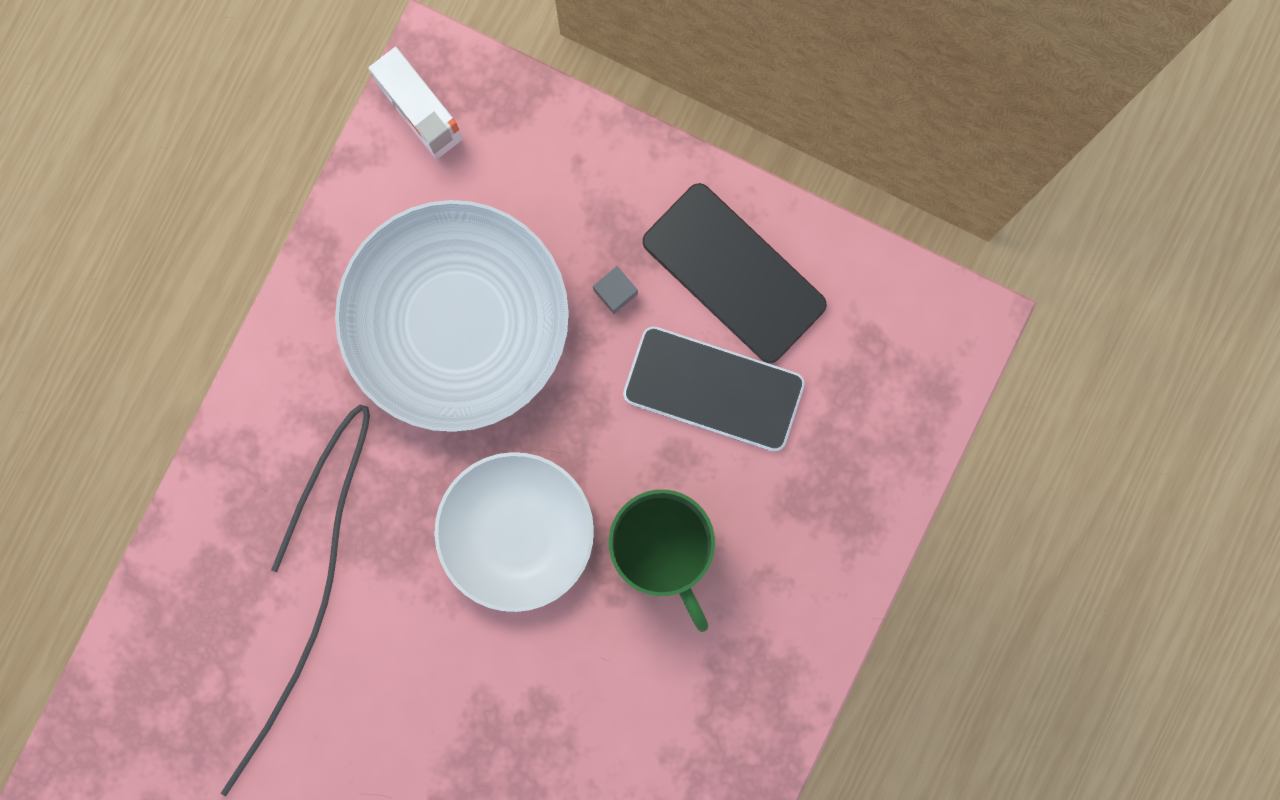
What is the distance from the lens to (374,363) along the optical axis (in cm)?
165.3

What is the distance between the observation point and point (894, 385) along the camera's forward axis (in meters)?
1.673

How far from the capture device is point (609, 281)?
5.428 ft

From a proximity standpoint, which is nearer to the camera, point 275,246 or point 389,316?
point 389,316

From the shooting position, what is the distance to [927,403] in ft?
5.484

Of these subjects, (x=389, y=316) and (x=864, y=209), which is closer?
(x=389, y=316)

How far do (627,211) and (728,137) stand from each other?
0.904 m

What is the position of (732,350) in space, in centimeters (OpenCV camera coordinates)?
(7.8, -4.2, 167.6)

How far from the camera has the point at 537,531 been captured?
165.8 centimetres

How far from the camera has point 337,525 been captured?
5.438ft

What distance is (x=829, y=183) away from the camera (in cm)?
255.8

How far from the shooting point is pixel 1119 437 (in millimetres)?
2528

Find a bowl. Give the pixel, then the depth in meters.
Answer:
(514, 532), 1.658 meters

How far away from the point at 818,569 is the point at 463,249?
400 millimetres

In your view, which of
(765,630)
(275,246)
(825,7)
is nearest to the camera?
(765,630)

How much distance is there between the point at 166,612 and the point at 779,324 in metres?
0.564

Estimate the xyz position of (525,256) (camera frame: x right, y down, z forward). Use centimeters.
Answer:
(-9.5, -11.9, 165.9)

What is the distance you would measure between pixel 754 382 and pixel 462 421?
0.245 meters
